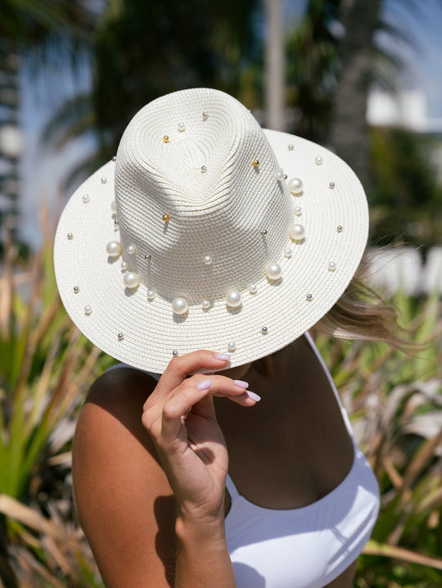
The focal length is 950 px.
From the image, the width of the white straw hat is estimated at thirty-three centimetres.
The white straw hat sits ninety-six centimetres from the camera.
